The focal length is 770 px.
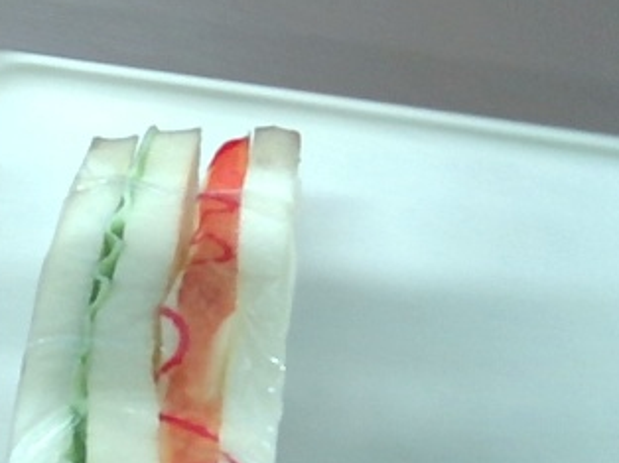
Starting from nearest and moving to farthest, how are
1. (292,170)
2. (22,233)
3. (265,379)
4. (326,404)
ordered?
(265,379), (292,170), (22,233), (326,404)

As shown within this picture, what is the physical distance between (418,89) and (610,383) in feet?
0.422

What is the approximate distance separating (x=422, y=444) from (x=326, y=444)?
0.119ft

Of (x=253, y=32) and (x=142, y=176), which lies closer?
(x=142, y=176)

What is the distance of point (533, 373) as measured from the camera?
0.289 m

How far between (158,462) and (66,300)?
30 mm

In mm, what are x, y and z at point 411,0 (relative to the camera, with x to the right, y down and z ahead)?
(32, -76, 274)

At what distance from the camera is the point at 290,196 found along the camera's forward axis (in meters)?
0.130

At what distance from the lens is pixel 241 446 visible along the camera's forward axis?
0.357ft

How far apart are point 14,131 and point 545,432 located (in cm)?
21.9

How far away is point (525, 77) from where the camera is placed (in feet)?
0.922

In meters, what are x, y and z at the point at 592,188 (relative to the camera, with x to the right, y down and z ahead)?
(0.097, -0.014, 0.288)

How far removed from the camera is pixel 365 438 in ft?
0.921

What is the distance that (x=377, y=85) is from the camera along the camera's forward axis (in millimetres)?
274

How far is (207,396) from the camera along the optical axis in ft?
0.361

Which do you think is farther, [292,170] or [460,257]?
[460,257]

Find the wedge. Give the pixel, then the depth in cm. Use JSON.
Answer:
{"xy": [164, 460], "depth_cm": 10.5}

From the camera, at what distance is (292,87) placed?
0.269 m
